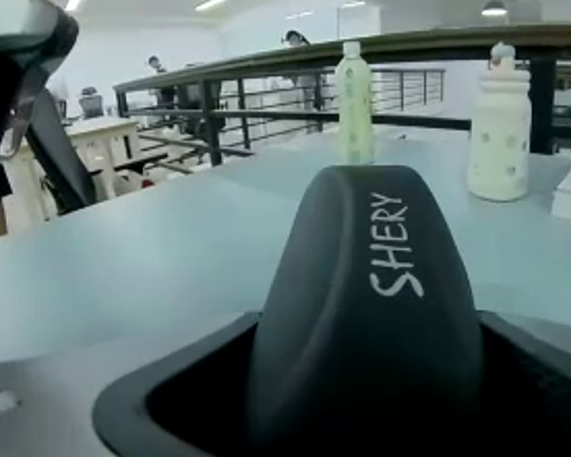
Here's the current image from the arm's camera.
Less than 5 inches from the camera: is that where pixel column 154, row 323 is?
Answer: No.
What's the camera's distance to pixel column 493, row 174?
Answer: 12.7 inches.
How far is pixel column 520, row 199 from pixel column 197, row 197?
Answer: 18.3 inches.
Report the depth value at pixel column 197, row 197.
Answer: 19.4 inches.
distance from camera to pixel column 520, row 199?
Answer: 12.8 inches.
